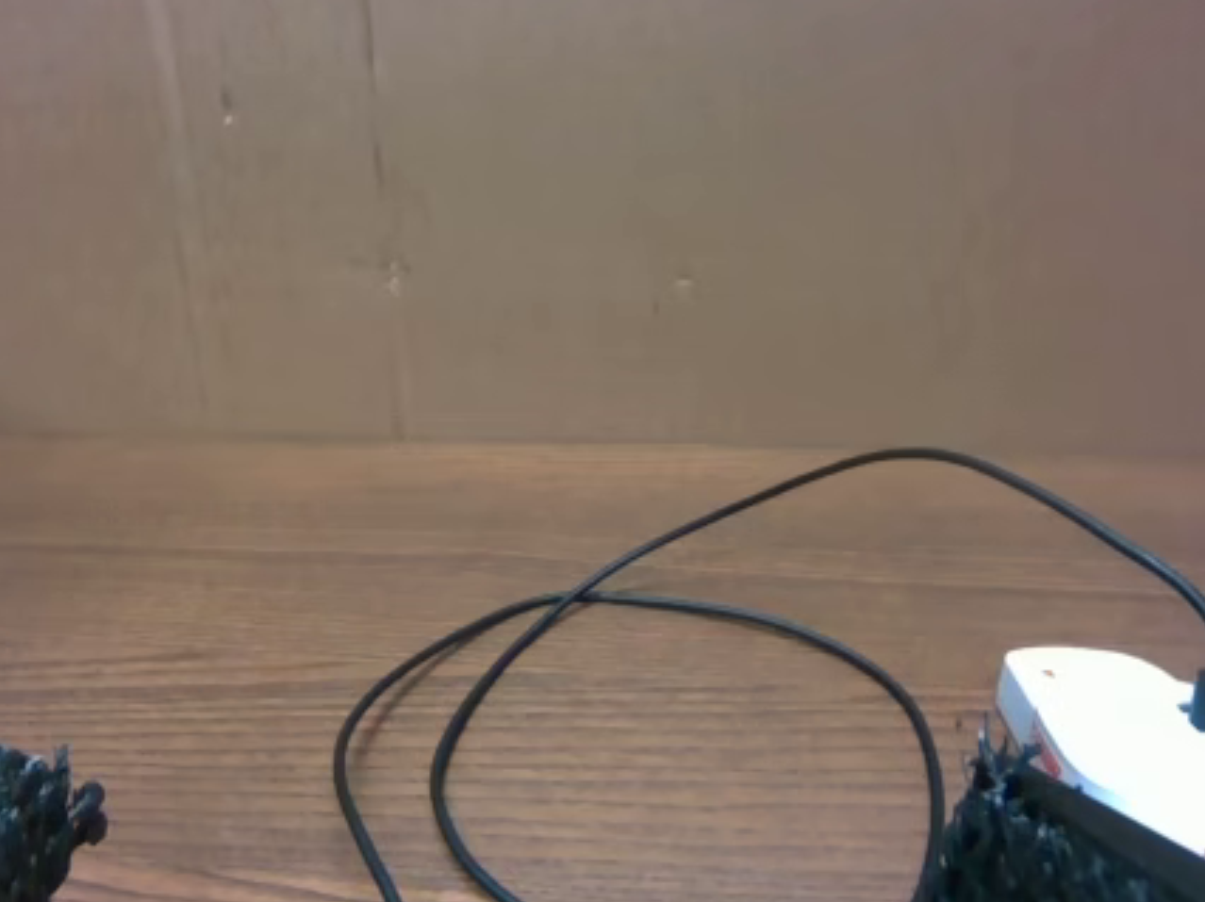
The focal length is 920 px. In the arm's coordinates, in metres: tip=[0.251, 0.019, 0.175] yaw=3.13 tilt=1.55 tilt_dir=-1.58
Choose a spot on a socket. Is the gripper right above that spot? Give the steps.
Socket: at (1152, 750)
Spot straight below the gripper: below the picture
Error right in the picture ≈ 0.190 m
Error up in the picture ≈ 0.147 m
Picture right, in the arm's axes = (cos(yaw), sin(yaw)) = (cos(3.13), sin(3.13)) = (-1.000, 0.012)
Picture up, in the arm's axes = (-sin(yaw), cos(yaw)) = (-0.012, -1.000)
Move = error right · picture right + error up · picture up = 0.190 · (-1.000, 0.012) + 0.147 · (-0.012, -1.000) = (-0.192, -0.145) m
Goal = tip + move = (0.251, 0.019) + (-0.192, -0.145) = (0.059, -0.126) m
Length of the move = √((-0.192)² + (-0.145)²) = 0.241 m
Lined up (within 0.02 m)? 0.241 ≥ 0.02, so no
